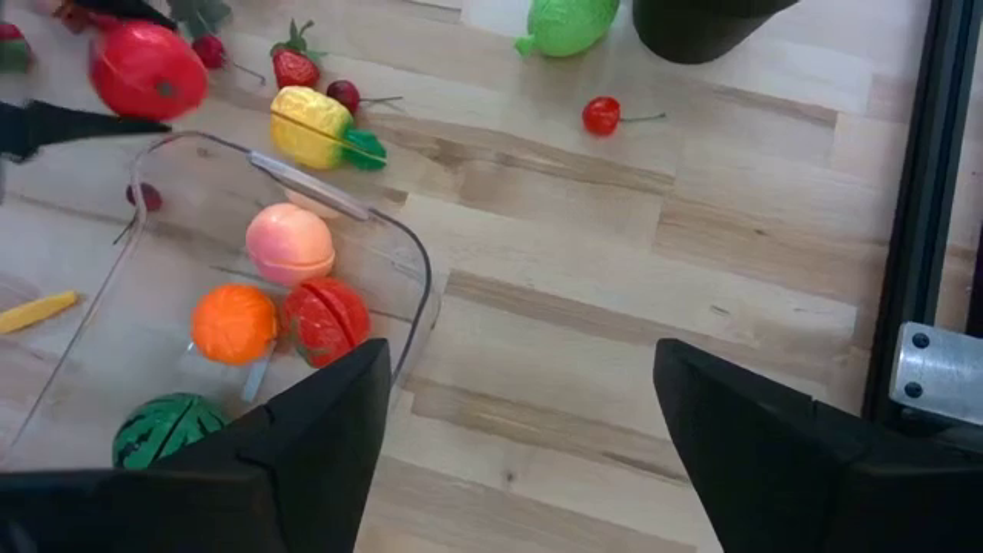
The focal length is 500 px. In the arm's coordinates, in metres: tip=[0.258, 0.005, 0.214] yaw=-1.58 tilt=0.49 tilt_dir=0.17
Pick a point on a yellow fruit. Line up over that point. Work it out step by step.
Yellow fruit: at (39, 309)
Spot straight below the gripper: (536, 344)
Offset right in the image: about -0.347 m
Offset up in the image: about 0.023 m
Image right, in the arm's axes = (cos(yaw), sin(yaw)) = (cos(-1.58), sin(-1.58)) = (-0.009, -1.000)
Image up, in the arm's axes = (-sin(yaw), cos(yaw)) = (1.000, -0.009)
Move = offset right * image right + offset up * image up = -0.347 * (-0.009, -1.000) + 0.023 * (1.000, -0.009) = (0.026, 0.347) m
Goal = tip + move = (0.258, 0.005) + (0.026, 0.347) = (0.284, 0.352) m
Length of the move = sqrt(0.026^2 + 0.347^2) = 0.348 m
Lined up already (within 0.02 m)? 0.348 >= 0.02, so no
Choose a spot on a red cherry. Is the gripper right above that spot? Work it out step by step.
Red cherry: at (602, 109)
Spot straight below the gripper: (536, 344)
Offset right in the image: about 0.047 m
Offset up in the image: about 0.156 m
Image right, in the arm's axes = (cos(yaw), sin(yaw)) = (cos(-1.58), sin(-1.58)) = (-0.009, -1.000)
Image up, in the arm's axes = (-sin(yaw), cos(yaw)) = (1.000, -0.009)
Move = offset right * image right + offset up * image up = 0.047 * (-0.009, -1.000) + 0.156 * (1.000, -0.009) = (0.156, -0.048) m
Goal = tip + move = (0.258, 0.005) + (0.156, -0.048) = (0.414, -0.043) m
Length of the move = sqrt(0.156^2 + (-0.048)^2) = 0.163 m
Lined up (within 0.02 m)? 0.163 >= 0.02, so no
